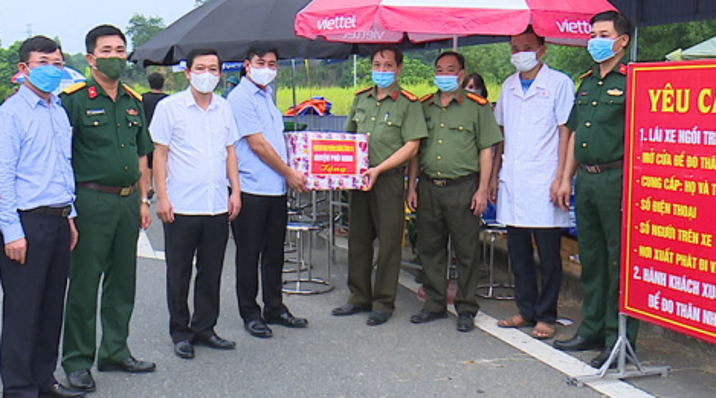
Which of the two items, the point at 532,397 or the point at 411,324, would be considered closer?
the point at 532,397

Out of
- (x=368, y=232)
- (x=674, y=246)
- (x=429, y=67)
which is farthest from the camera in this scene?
(x=429, y=67)

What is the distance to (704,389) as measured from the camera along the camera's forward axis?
181 inches

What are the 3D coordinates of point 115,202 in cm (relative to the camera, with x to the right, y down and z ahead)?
(-132, 2, 459)

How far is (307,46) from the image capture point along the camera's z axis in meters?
8.39

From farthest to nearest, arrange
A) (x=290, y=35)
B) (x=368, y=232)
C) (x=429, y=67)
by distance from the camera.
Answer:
(x=429, y=67), (x=290, y=35), (x=368, y=232)

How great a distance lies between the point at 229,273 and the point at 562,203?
10.3ft

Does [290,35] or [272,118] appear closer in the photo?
[272,118]

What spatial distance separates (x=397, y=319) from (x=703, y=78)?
275 centimetres

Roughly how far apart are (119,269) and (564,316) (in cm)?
313

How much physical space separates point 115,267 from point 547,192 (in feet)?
9.23

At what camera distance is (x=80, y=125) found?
4.50 metres

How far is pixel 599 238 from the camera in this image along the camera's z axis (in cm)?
519

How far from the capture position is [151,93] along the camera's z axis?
1049 cm

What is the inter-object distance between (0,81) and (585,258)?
66.8 metres

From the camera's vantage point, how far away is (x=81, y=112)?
14.7 ft

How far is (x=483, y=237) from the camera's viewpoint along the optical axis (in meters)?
7.65

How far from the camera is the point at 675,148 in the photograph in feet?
14.4

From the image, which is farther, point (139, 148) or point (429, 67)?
point (429, 67)

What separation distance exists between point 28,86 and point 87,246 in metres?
0.94

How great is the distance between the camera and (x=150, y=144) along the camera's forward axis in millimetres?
4911

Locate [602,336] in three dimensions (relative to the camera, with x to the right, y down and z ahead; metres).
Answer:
(1.49, 0.84, 5.25)

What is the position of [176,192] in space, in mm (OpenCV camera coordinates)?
(-1103, -38, 5147)
